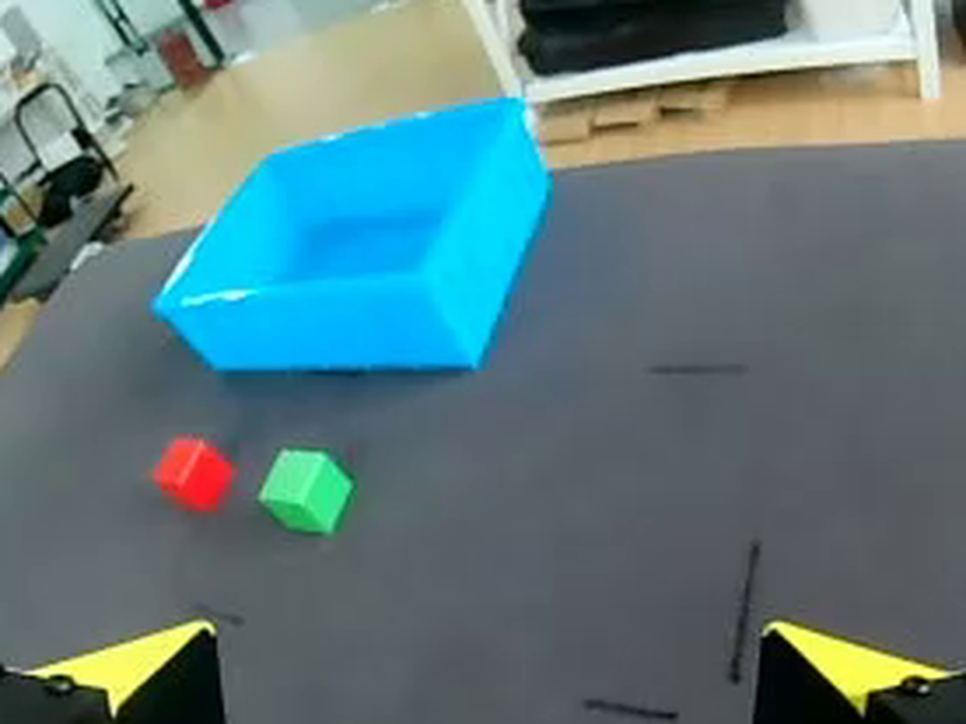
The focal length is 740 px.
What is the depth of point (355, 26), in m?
3.424
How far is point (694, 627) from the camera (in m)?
0.264
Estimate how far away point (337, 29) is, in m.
3.502
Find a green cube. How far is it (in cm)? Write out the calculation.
Pixel: (309, 494)
Endpoints: (267, 470), (346, 509)
Apparent size = sqrt((346 - 267)^2 + (509 - 470)^2) = 88 px
Actual size: about 4.5 cm
Distance = focal length * actual size / apparent size = 740 * 4.5 / 88 = 37.8 cm
